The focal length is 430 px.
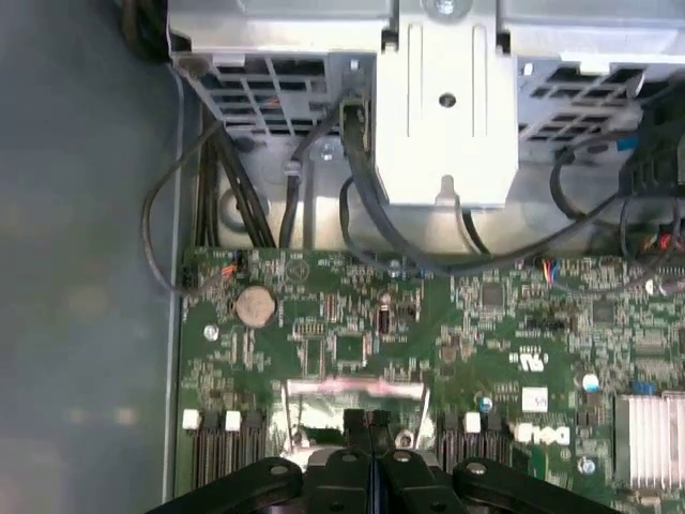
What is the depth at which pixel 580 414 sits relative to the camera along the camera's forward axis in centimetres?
21.6

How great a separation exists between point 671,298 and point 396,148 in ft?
0.60

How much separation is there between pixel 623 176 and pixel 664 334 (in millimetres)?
98

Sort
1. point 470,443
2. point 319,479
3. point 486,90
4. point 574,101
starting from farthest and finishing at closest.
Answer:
point 470,443 > point 574,101 > point 486,90 > point 319,479

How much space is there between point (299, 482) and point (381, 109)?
0.379 ft

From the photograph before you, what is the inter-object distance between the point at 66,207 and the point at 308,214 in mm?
128

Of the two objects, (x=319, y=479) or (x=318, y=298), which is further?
(x=318, y=298)

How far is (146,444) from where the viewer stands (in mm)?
191

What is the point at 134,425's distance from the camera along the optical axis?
0.592ft

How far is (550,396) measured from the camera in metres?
0.22

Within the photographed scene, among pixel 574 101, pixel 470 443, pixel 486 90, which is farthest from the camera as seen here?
pixel 470 443

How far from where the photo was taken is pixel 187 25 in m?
0.15

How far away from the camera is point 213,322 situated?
0.22m

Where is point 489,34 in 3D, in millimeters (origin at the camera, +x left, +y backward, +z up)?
(-51, -145, 78)

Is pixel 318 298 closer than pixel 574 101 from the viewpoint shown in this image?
No

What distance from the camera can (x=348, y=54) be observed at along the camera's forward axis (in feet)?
0.49

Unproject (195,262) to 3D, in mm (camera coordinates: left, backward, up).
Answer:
(76, -222, -1)

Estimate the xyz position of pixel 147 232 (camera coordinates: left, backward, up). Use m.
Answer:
(0.083, -0.183, 0.012)

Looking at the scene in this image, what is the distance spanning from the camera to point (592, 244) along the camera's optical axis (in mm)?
234

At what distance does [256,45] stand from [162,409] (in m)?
0.17

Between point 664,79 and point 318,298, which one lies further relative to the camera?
point 318,298

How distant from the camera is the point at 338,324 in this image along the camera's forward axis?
0.22 metres

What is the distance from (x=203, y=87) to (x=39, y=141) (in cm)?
7.6
